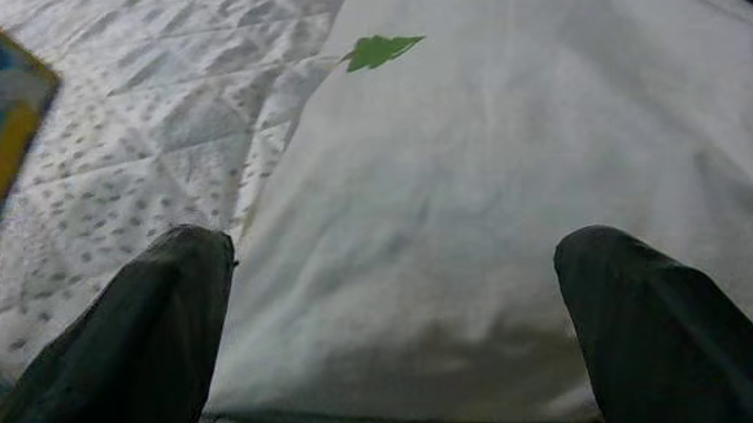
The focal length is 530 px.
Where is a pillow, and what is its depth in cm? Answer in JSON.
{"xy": [544, 79], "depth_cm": 25.9}
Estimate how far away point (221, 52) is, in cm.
57.7
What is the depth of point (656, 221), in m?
0.218
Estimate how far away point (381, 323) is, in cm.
23.3
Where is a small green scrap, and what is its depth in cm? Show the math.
Location: (371, 52)
Endpoints: (344, 58), (415, 43)
Apparent size = √((415 − 344)² + (58 − 43)²) = 73 px
True size ≈ 4.5 cm
Distance from the camera = focal length × true size ÷ apparent size = 530 × 4.5 ÷ 73 = 32.7 cm
